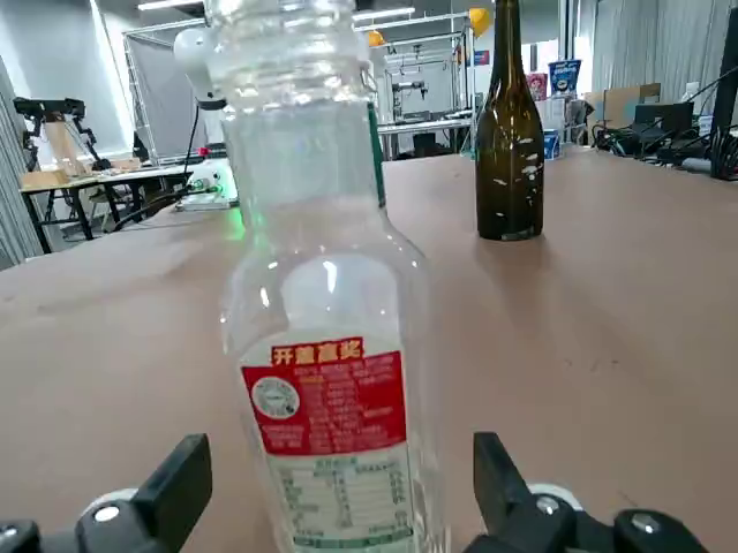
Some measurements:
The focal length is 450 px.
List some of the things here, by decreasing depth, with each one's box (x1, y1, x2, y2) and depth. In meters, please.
- cardboard box: [22, 169, 70, 190], 2.818 m
- blue snack cup: [549, 60, 581, 96], 1.275 m
- brown glass bottle: [476, 0, 544, 241], 0.542 m
- clear glass bottle: [209, 0, 449, 553], 0.108 m

